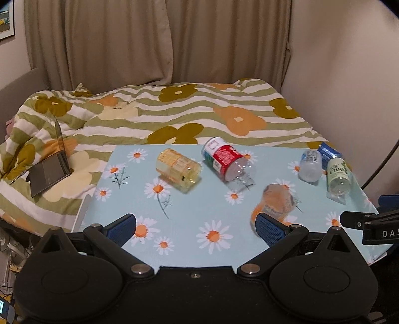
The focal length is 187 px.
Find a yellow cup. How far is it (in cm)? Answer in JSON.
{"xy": [178, 169], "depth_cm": 35.6}
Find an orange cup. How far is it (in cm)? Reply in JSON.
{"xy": [275, 200], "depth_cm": 26.3}
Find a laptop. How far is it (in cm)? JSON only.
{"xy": [49, 169], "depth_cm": 65.4}
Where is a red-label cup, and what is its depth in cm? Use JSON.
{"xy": [227, 162], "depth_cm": 37.2}
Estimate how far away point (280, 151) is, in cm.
48.9
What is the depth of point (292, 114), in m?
0.975
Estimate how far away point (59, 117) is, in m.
0.816
